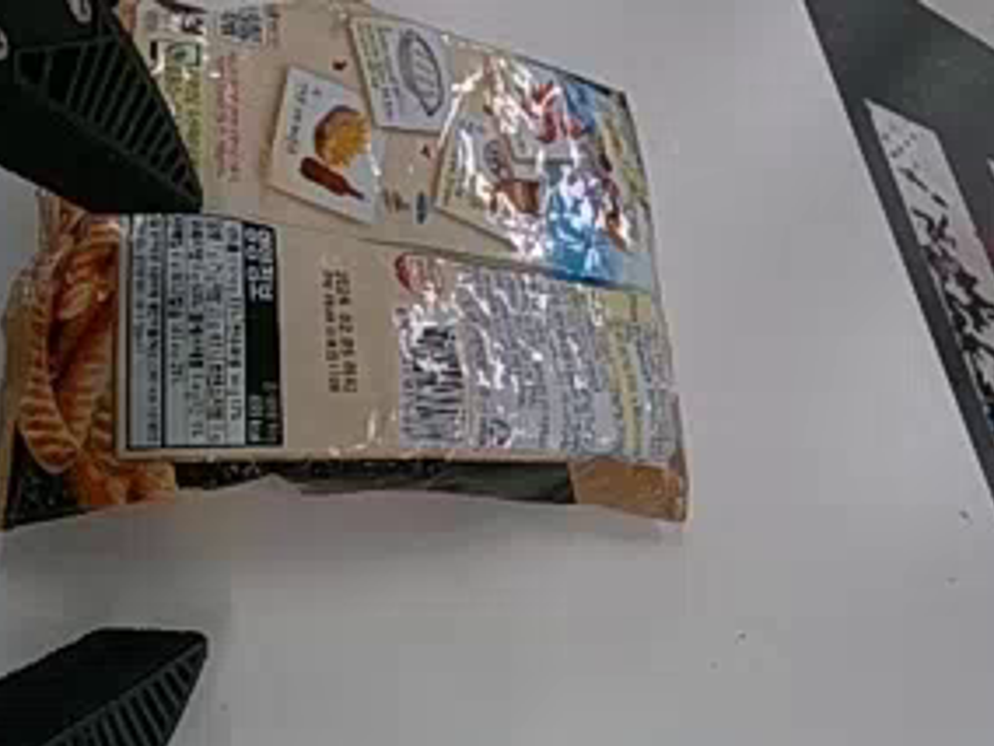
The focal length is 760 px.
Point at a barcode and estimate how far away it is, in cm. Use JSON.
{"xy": [428, 341], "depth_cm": 21.1}
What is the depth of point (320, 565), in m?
0.212
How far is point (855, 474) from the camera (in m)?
0.354
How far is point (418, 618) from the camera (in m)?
0.220
